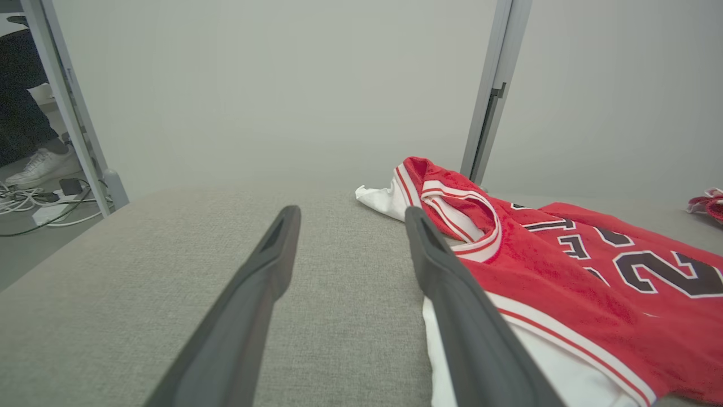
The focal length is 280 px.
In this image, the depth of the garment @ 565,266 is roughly 24.3 centimeters.
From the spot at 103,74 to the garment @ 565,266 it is 98.8 centimeters.
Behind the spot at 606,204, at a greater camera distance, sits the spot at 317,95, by 22.8 centimeters.
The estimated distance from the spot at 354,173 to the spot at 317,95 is 21.9 centimeters.
